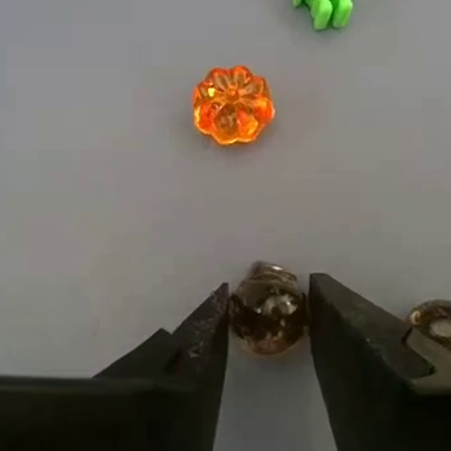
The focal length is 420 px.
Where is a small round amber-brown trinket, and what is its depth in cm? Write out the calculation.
Position in the image: (268, 300)
Edge pixels: (240, 282), (298, 340)
Size in pixels = sqrt((298 - 240)**2 + (340 - 282)**2) = 82 px
Actual size ~ 1.9 cm
Depth = focal length * actual size / size in pixels = 420 * 1.9 / 82 = 9.7 cm
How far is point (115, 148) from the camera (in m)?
0.12
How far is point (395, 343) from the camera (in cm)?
6.7
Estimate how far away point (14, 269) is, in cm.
11.3
